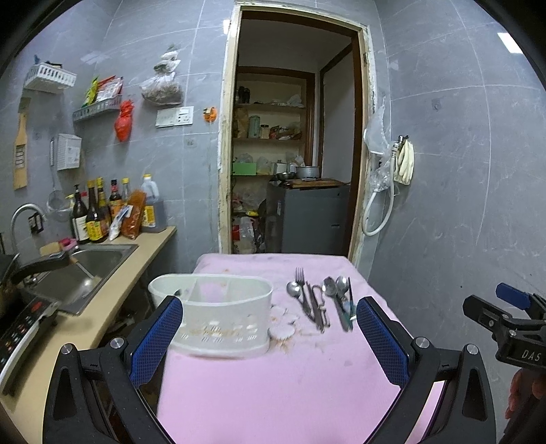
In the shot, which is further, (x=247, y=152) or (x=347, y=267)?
(x=247, y=152)

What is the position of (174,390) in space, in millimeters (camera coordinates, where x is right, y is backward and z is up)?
(-142, -229, -228)

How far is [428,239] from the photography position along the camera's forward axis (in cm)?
69.6

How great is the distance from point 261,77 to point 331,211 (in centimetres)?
162.6

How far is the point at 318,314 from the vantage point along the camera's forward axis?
420mm

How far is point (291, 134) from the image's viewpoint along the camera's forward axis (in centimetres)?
201.7

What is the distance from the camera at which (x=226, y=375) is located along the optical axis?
27.2cm

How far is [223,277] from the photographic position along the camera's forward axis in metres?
0.325

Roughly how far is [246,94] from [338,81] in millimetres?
924

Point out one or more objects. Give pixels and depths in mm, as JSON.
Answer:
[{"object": "white utensil holder", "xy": [218, 318], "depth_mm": 269}, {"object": "pink cloth", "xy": [273, 383], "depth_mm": 266}, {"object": "spoon", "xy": [294, 290], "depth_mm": 496}]

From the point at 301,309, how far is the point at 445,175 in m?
0.733

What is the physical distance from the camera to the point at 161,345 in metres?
0.078

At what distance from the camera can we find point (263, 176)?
2098 mm

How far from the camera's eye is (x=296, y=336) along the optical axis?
0.362m

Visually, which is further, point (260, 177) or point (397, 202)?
point (260, 177)

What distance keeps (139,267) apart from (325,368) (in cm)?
55.7

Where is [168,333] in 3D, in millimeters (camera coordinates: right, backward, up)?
(-50, -87, -46)

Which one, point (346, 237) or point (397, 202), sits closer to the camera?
point (397, 202)
